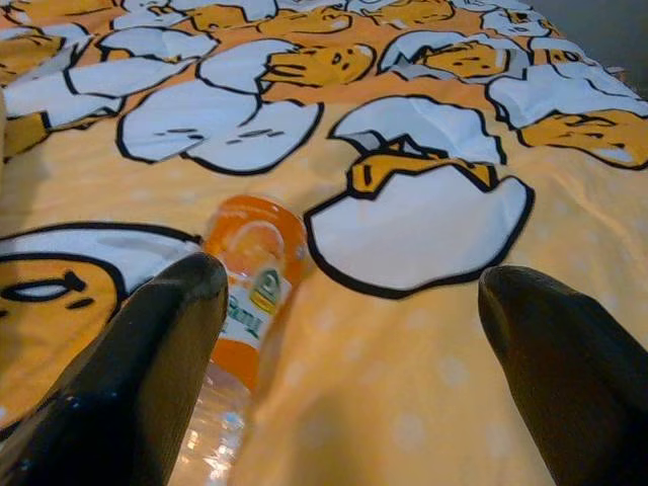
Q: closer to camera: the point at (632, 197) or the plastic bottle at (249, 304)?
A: plastic bottle at (249, 304)
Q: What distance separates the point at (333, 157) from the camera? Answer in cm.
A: 29.8
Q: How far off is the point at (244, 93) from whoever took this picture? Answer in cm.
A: 39.5
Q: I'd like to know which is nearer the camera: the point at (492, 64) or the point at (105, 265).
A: point at (105, 265)
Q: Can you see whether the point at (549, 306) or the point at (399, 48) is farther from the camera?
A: point at (399, 48)
